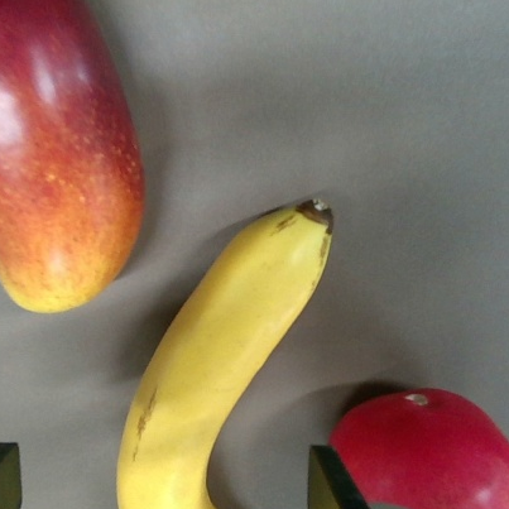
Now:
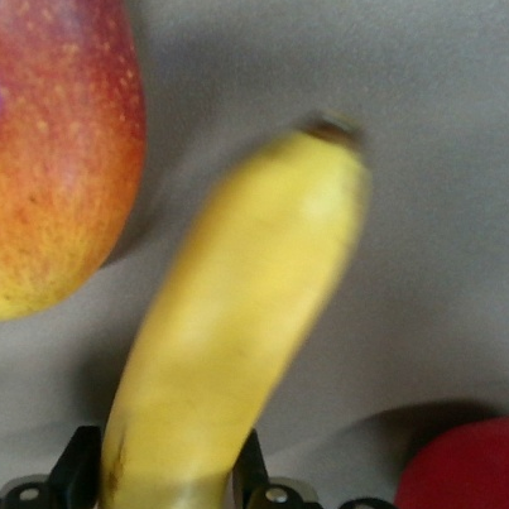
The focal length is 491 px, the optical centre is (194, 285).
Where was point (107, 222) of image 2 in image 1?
[119, 252]
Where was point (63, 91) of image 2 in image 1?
[94, 179]
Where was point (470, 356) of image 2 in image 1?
[385, 348]
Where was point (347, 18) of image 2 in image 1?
[283, 115]
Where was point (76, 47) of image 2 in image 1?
[102, 155]
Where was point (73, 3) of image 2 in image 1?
[101, 131]
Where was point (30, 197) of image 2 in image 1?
[74, 238]
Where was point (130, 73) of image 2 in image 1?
[134, 163]
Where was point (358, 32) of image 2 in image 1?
[290, 123]
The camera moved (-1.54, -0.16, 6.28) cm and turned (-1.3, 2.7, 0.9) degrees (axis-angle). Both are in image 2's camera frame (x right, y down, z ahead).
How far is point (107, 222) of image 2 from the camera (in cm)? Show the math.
Same point in image 1: (119, 252)
Lens distortion: small
Corrected for the turn = (119, 252) rotated by (1.3, -2.7, -0.9) degrees = (94, 242)
Parallax in y = 242 - 222 = 20 px
Pixels from centre = 242 - 285 = -43 px
Depth = (focal length · move down - pixels from centre · move ahead) / parallax = (491 · (-0.16) - (-43) · 6.28) / 20 = (-78.56 - (-270.04)) / 20 = 191.48 / 20 = 9.6 cm
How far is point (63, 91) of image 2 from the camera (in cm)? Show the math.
Same point in image 1: (94, 179)
Lens distortion: small
Corrected for the turn = (94, 179) rotated by (1.3, -2.7, -0.9) degrees = (67, 168)
Parallax in y = 168 - 91 = 77 px
Pixels from centre = 168 - 285 = -117 px
Depth = (focal length · move down - pixels from centre · move ahead) / parallax = (491 · (-0.16) - (-117) · 6.28) / 77 = (-78.56 - (-734.76)) / 77 = 656.2 / 77 = 8.5 cm
